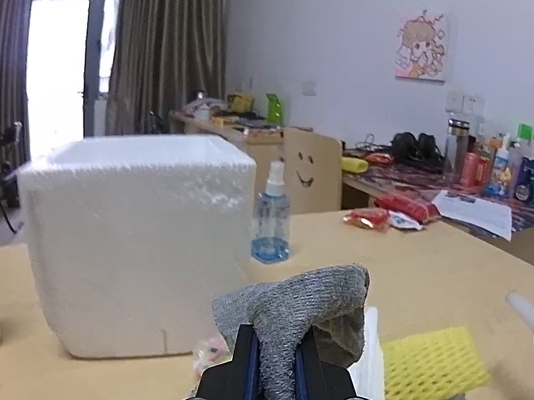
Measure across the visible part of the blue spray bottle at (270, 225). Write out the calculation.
Actual size ≈ 13.3 cm
Edge pixels: (270, 263), (271, 161)
Size in pixels = √((271 − 270)² + (263 − 161)²) = 102 px
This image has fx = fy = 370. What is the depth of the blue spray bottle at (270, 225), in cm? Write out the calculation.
Distance = focal length × actual size ÷ size in pixels = 370 × 13.3 ÷ 102 = 48.2 cm
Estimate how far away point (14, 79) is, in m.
2.654
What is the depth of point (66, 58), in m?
2.960
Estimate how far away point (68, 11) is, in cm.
276.5
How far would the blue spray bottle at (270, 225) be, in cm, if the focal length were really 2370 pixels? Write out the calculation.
Distance = focal length × actual size ÷ size in pixels = 2370 × 13.3 ÷ 102 = 309.0 cm
